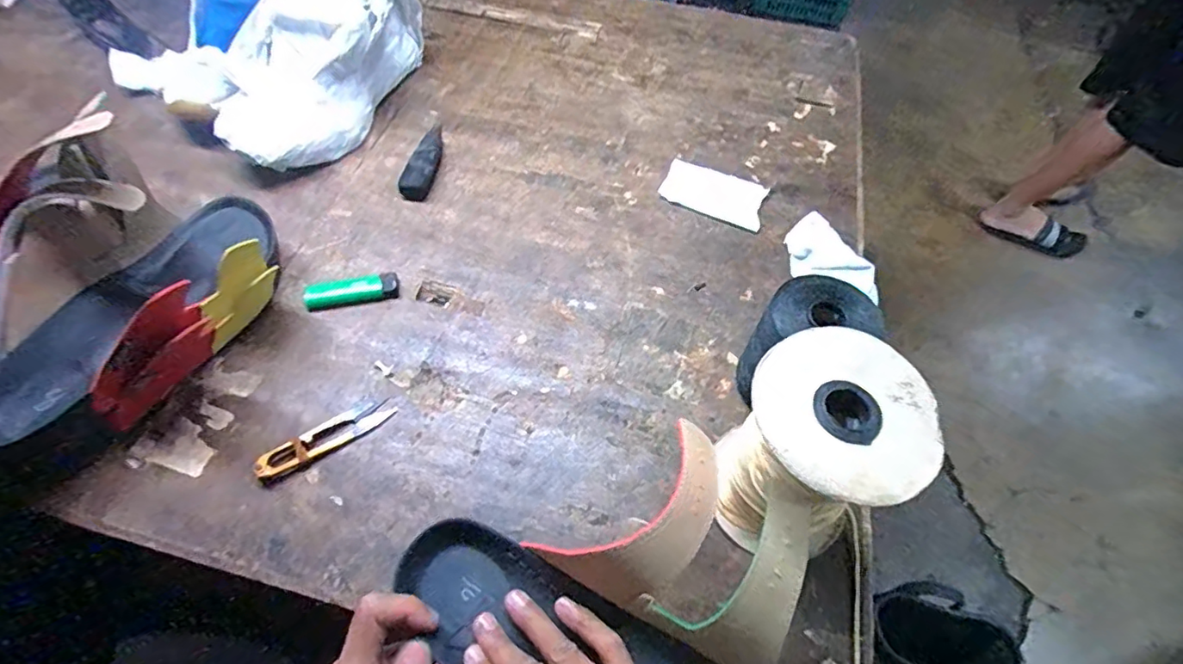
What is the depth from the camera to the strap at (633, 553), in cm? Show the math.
Opposite edges: (550, 563), (710, 439)
True span across the view ≈ 12.7 cm
Span in pixels = √((710 - 550)² + (563 - 439)²) = 202 px
Focal length ≈ 540 px
Depth = focal length × true span / span in pixels = 540 × 12.7 / 202 = 34.0 cm
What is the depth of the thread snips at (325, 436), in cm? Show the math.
Opposite edges: (258, 478), (396, 407)
True span across the view ≈ 12.0 cm
Span in pixels = √((396 - 258)² + (478 - 407)²) = 155 px
Depth = focal length × true span / span in pixels = 540 × 12.0 / 155 = 41.8 cm
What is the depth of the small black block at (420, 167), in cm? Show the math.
Opposite edges: (438, 124), (408, 201)
True span across the view ≈ 8.9 cm
Span in pixels = √((438 - 408)² + (201 - 124)²) = 83 px
Depth = focal length × true span / span in pixels = 540 × 8.9 / 83 = 57.9 cm
